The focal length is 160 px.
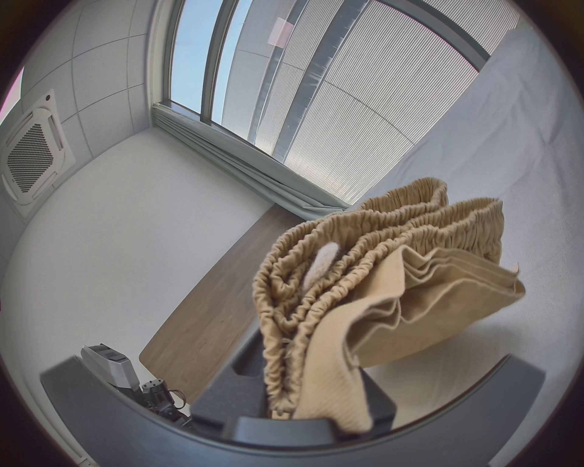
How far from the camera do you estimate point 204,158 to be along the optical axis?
1427 mm

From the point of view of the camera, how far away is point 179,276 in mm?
849

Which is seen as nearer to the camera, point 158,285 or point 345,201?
point 158,285

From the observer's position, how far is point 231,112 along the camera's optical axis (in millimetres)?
1124

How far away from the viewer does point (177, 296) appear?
2.567ft

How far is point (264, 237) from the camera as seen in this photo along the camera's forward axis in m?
1.14

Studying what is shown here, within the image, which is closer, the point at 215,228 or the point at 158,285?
the point at 158,285

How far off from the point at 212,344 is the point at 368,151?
1.44m

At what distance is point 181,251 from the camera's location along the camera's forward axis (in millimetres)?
928

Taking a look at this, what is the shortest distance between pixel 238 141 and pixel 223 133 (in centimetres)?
18.8

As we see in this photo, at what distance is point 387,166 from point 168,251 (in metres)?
1.53

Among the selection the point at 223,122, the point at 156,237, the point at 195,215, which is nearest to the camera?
the point at 156,237

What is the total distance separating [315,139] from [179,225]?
1146 mm

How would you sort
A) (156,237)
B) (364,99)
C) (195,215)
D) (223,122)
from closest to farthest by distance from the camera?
1. (364,99)
2. (156,237)
3. (195,215)
4. (223,122)

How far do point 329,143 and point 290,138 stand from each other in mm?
305

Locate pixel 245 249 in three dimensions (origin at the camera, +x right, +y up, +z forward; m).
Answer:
(-0.315, -0.106, 1.049)

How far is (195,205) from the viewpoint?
1.14m

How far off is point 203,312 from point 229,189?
100.7cm

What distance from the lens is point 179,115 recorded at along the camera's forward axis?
3.813ft

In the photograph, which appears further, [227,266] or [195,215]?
[195,215]

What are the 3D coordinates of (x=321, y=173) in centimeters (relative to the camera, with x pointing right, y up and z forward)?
(22.3, 44.1, 110.6)

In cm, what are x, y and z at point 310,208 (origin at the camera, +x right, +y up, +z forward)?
(14.1, 19.0, 115.3)

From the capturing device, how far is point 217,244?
1045 millimetres
